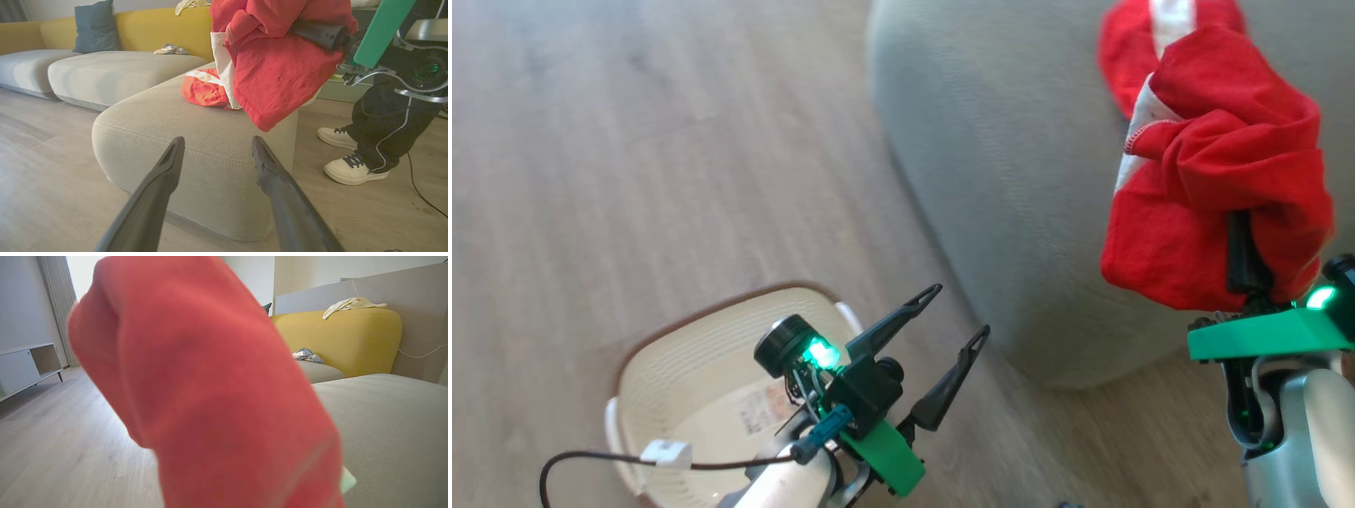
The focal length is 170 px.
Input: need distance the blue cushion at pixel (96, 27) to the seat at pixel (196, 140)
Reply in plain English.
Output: Roughly 65 inches.
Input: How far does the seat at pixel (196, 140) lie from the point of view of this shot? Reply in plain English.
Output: It's about 15 inches away.
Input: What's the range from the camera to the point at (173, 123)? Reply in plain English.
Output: 16 inches or so.
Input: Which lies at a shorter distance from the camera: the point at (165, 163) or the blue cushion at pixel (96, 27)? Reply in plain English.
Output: The point at (165, 163) is nearer the lens.
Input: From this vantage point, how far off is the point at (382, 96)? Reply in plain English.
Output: The camera is 24 inches from the point at (382, 96).
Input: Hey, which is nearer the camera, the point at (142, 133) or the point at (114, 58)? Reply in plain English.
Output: The point at (142, 133), I think.
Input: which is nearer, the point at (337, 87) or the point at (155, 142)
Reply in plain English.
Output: The point at (155, 142), by the look of it.
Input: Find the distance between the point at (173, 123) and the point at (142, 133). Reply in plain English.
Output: Best guess: 3 inches.
